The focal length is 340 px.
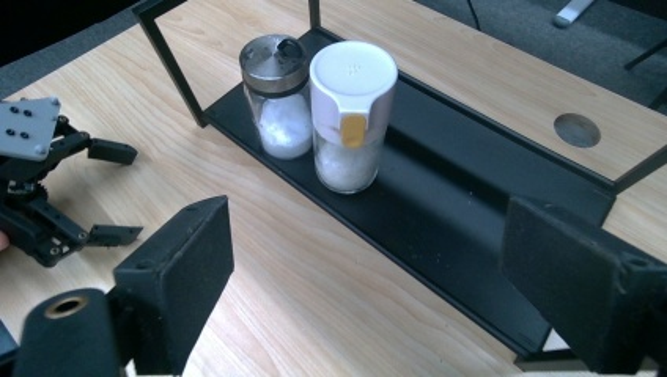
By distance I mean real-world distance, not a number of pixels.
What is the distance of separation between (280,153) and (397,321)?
0.618 ft

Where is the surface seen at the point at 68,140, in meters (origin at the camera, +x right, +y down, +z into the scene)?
(-0.241, -0.045, 0.310)

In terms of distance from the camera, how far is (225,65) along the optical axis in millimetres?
439

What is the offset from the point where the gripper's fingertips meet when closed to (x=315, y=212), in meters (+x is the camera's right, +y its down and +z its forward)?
(-0.025, 0.015, 0.223)

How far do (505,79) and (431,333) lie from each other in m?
0.324

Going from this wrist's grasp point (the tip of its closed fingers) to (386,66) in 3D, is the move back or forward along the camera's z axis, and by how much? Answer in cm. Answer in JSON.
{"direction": "forward", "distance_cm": 11.9}

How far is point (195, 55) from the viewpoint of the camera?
448mm

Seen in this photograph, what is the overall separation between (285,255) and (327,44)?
278 millimetres

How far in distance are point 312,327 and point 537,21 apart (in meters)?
1.705

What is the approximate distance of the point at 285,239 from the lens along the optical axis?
32.2 centimetres

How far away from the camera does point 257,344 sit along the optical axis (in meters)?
0.278

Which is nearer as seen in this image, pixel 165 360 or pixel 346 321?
pixel 165 360

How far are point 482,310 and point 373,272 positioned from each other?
93mm

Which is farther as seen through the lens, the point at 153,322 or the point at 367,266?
the point at 367,266

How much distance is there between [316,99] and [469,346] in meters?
0.230

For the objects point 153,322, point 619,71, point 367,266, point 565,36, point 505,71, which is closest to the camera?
point 153,322

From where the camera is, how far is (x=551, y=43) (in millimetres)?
1393

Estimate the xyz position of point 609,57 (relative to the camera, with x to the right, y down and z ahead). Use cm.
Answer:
(110.5, -52.8, 134.9)

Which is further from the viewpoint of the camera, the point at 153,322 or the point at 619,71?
the point at 619,71

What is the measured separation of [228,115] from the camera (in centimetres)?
37.8

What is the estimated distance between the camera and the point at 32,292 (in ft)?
0.981

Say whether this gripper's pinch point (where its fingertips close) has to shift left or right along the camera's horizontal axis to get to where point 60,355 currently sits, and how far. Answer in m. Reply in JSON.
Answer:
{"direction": "left", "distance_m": 0.048}

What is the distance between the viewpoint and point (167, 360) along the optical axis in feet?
0.211

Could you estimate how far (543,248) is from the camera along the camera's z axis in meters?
0.083

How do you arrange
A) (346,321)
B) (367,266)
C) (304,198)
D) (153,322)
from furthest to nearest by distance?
(304,198) → (367,266) → (346,321) → (153,322)

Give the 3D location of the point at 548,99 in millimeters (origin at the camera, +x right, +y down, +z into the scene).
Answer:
(260, -108, 407)

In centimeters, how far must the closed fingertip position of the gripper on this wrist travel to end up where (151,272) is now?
6.6
